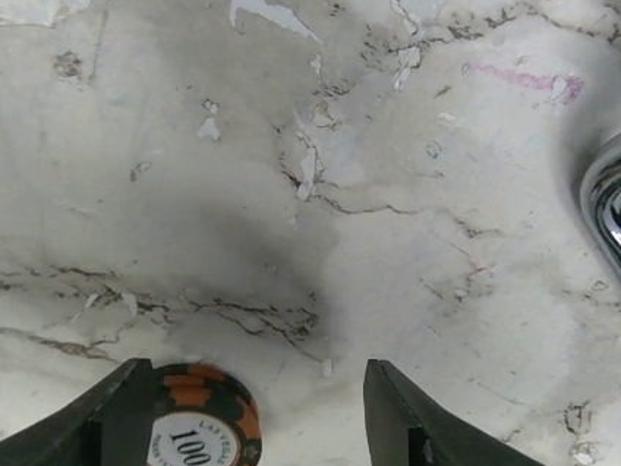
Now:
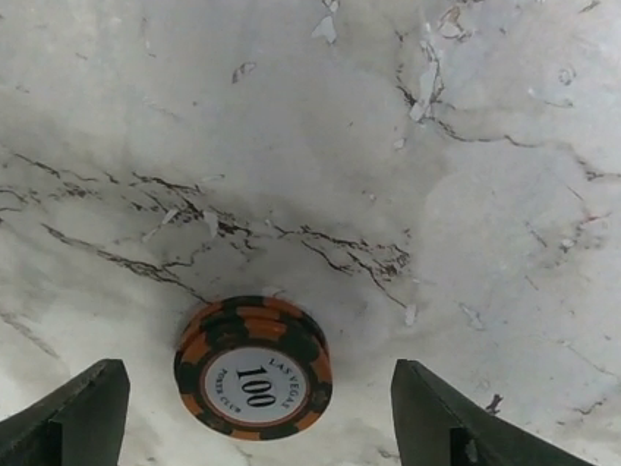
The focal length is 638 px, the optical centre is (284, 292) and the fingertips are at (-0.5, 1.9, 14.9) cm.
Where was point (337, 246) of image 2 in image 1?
[250, 314]
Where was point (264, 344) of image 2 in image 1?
[192, 409]
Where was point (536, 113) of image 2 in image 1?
[412, 184]
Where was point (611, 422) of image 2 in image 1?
[531, 447]
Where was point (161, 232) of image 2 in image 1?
[86, 315]
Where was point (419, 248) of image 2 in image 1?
[325, 309]
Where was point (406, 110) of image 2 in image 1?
[293, 191]
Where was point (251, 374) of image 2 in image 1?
[183, 437]
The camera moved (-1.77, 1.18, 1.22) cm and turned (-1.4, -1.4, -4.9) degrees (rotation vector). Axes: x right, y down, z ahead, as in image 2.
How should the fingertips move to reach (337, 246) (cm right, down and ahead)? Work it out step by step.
In image 1: (250, 314)
Lens distortion: small
With the camera's turn undone = (250, 314) rotated by (1.4, 1.4, 4.9) degrees = (265, 296)
Parallax in x = 265 - 337 = -72 px
Pixels from centre = 265 - 284 = -19 px
Depth = (focal length × move right - pixels from centre × move ahead) / parallax = (638 × (-1.77) - (-19) × 1.22) / (-72) = (-1129.26 - (-23.18)) / (-72) = -1106.08 / (-72) = 15.4 cm
Right of the camera = (x - centre x) × depth / focal length = (337 - 284) × 15.4 / 638 = 1.3 cm
Down from the camera = (y - centre y) × depth / focal length = (246 - 292) × 15.4 / 638 = -1.1 cm
From the fingertips = (right, down, depth) - fingertips = (1.3, -1.1, 15.4) - (-0.5, 1.9, 14.9) = (1.8, -3.0, 0.5) cm
Is that point where the fingertips would close? no
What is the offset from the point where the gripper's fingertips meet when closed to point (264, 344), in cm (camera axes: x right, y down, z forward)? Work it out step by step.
In image 1: (192, 409)
Lens distortion: small
With the camera's turn undone = (192, 409) rotated by (1.4, 1.4, 4.9) degrees = (199, 385)
Parallax in x = 199 - 264 = -65 px
Pixels from centre = 199 - 284 = -85 px
Depth = (focal length × move right - pixels from centre × move ahead) / parallax = (638 × (-1.77) - (-85) × 1.22) / (-65) = (-1129.26 - (-103.7)) / (-65) = -1025.56 / (-65) = 15.8 cm
Right of the camera = (x - centre x) × depth / focal length = (264 - 284) × 15.8 / 638 = -0.5 cm
Down from the camera = (y - centre y) × depth / focal length = (344 - 292) × 15.8 / 638 = 1.3 cm
From the fingertips = (right, down, depth) - fingertips = (-0.5, 1.3, 15.8) - (-0.5, 1.9, 14.9) = (0.0, -0.6, 0.9) cm
Is that point where the fingertips would close? maybe
